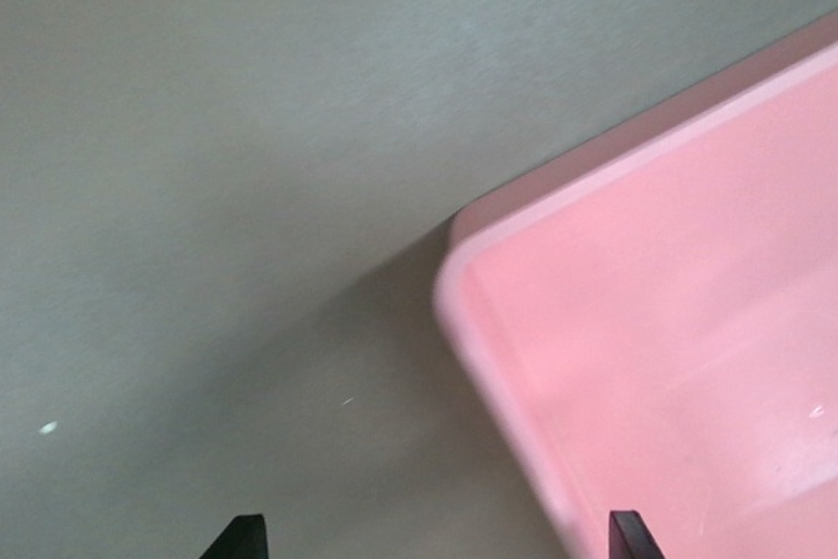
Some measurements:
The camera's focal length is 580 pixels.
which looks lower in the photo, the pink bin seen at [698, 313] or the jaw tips The jaw tips.
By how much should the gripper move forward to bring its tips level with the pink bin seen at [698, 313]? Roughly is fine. 8 cm.
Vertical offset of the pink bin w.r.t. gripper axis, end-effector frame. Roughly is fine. 5 cm up.
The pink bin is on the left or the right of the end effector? Right.
